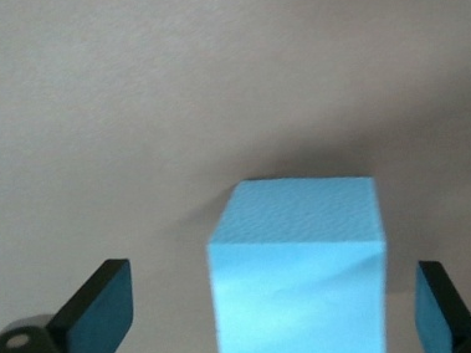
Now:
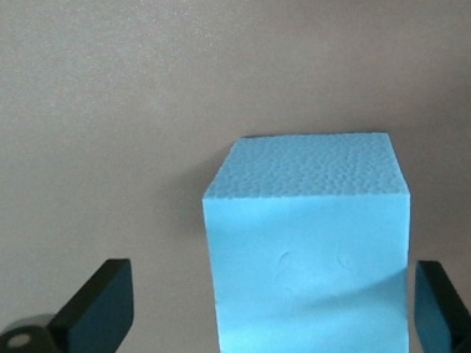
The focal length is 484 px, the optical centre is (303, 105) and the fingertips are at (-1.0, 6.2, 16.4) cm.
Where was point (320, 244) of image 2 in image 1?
[308, 284]
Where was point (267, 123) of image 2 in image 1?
[266, 166]
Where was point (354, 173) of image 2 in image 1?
[340, 219]
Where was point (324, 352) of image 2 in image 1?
out of view
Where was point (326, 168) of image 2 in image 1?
[315, 214]
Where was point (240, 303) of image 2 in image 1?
[240, 333]
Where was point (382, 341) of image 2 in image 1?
out of view
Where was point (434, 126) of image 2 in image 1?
[413, 170]
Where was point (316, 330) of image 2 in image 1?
out of view
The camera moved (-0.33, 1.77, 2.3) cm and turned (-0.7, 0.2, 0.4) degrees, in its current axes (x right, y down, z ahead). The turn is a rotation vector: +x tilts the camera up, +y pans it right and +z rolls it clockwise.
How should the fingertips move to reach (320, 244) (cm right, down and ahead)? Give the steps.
Match in image 1: (308, 284)
Lens distortion: small
Without the rotation = (308, 284) rotated by (0.7, -0.2, -0.4) degrees = (308, 277)
Disparity in y = 277 − 244 = 33 px
Pixels from centre = 277 − 105 = 172 px
Depth = (focal length × move down − pixels from centre × move ahead) / disparity = (484 × 1.77 − 172 × 2.3) / 33 = (856.68 − 395.6) / 33 = 461.08 / 33 = 14.0 cm
Right of the camera = (x − centre x) × depth / focal length = (320 − 303) × 14.0 / 484 = 0.5 cm
Down from the camera = (y − centre y) × depth / focal length = (244 − 105) × 14.0 / 484 = 4.0 cm
From the fingertips = (right, down, depth) − fingertips = (0.5, 4.0, 14.0) − (-1.0, 6.2, 16.4) = (1.5, -2.2, -2.4) cm
Would the fingertips close on that exact spot? no
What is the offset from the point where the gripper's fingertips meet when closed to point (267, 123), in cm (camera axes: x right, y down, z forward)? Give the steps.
Match in image 1: (266, 166)
Lens distortion: small
Without the rotation = (266, 166) rotated by (0.7, -0.2, -0.4) degrees = (265, 160)
Disparity in y = 160 − 123 = 37 px
Pixels from centre = 160 − 105 = 55 px
Depth = (focal length × move down − pixels from centre × move ahead) / disparity = (484 × 1.77 − 55 × 2.3) / 37 = (856.68 − 126.5) / 37 = 730.18 / 37 = 19.7 cm
Right of the camera = (x − centre x) × depth / focal length = (267 − 303) × 19.7 / 484 = -1.5 cm
Down from the camera = (y − centre y) × depth / focal length = (123 − 105) × 19.7 / 484 = 0.7 cm
From the fingertips = (right, down, depth) − fingertips = (-1.5, 0.7, 19.7) − (-1.0, 6.2, 16.4) = (-0.5, -5.5, 3.3) cm
Would the fingertips close on that exact spot? no
